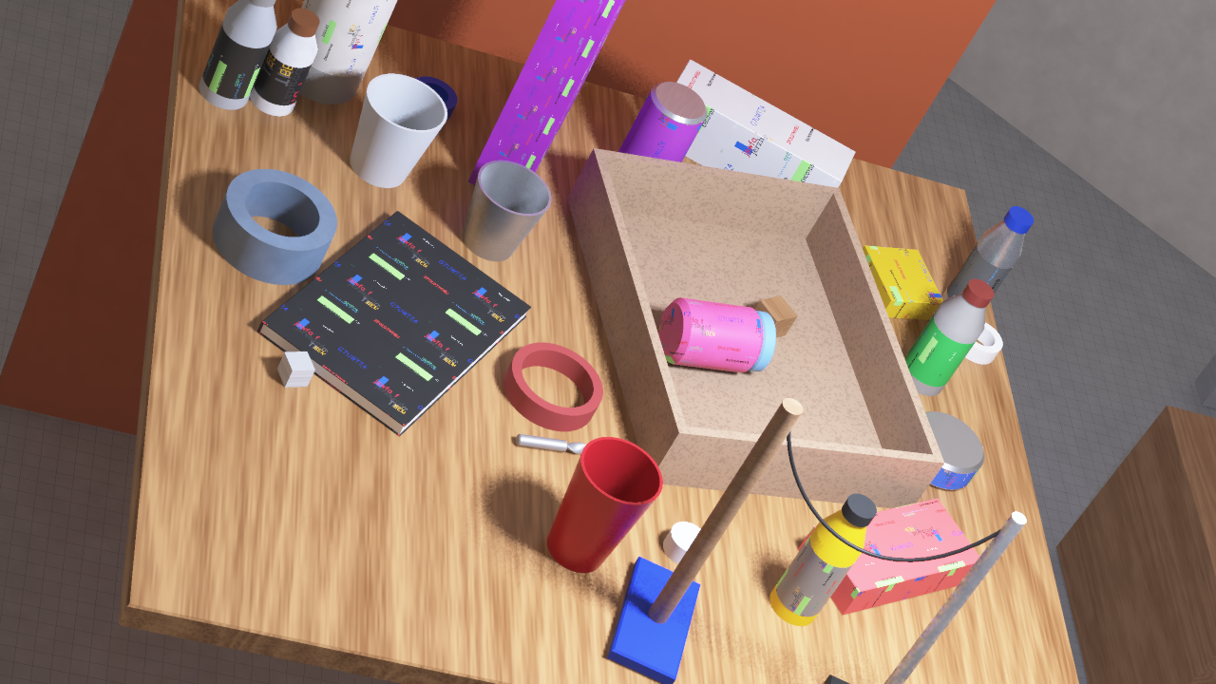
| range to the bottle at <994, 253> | 2.91m |
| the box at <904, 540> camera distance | 2.62m |
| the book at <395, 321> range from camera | 2.59m |
